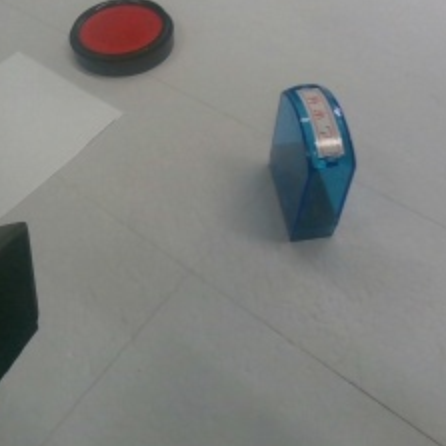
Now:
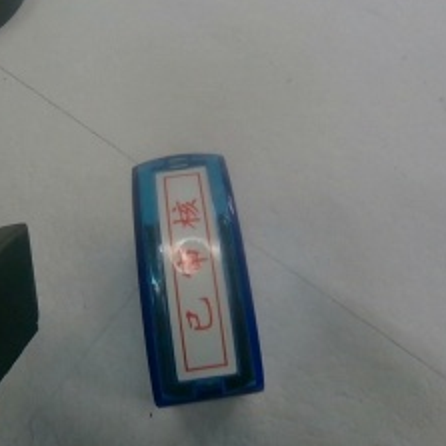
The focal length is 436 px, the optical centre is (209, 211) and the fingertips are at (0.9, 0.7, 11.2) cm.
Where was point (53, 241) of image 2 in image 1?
[208, 167]
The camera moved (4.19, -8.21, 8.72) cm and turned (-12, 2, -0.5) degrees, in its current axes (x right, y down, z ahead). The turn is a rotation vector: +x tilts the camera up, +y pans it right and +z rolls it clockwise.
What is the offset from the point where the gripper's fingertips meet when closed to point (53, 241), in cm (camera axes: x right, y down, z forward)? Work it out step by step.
In image 1: (208, 167)
Lens distortion: small
Without the rotation = (208, 167) rotated by (12, -2, 0.5) degrees = (193, 71)
Shift in y = 71 - 241 = -170 px
Pixels from centre = 71 - 211 = -140 px
Depth = (focal length * move down - pixels from centre * move ahead) / shift = (436 * (-8.21) - (-140) * 8.72) / (-170) = (-3579.56 - (-1220.8)) / (-170) = -2358.76 / (-170) = 13.9 cm
Right of the camera = (x - centre x) * depth / focal length = (53 - 209) * 13.9 / 436 = -5.0 cm
Down from the camera = (y - centre y) * depth / focal length = (241 - 211) * 13.9 / 436 = 1.0 cm
From the fingertips = (right, down, depth) - fingertips = (-5.0, 1.0, 13.9) - (0.9, 0.7, 11.2) = (-5.9, 0.3, 2.7) cm
Between the fingers? no
